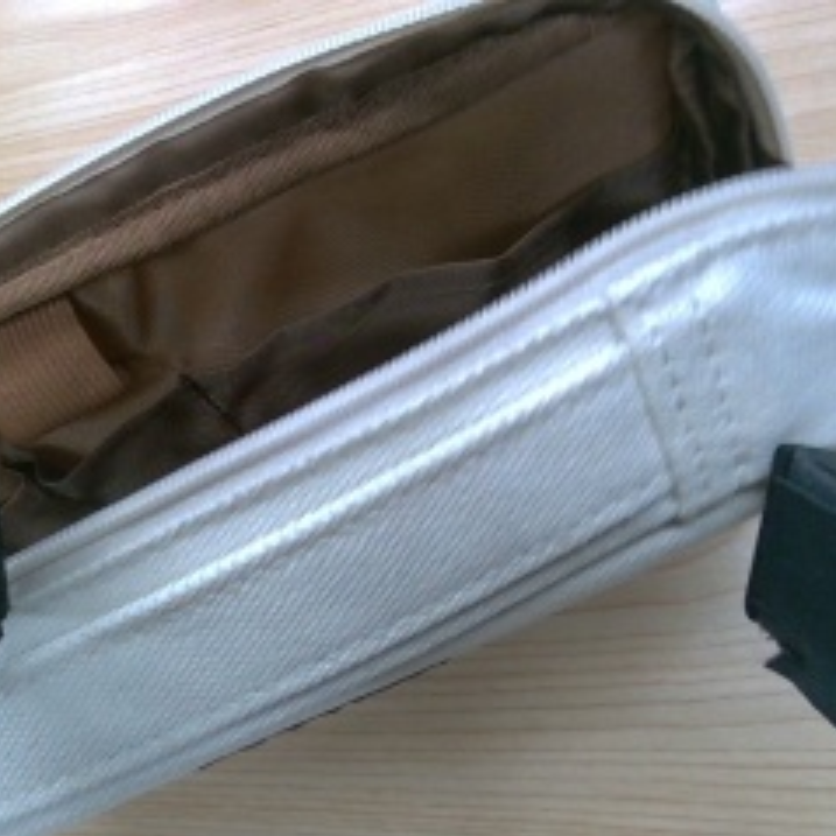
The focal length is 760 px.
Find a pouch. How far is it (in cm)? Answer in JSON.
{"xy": [309, 431], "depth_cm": 10.3}
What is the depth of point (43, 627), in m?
0.096
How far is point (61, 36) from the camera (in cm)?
30.6
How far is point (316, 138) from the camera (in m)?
0.123
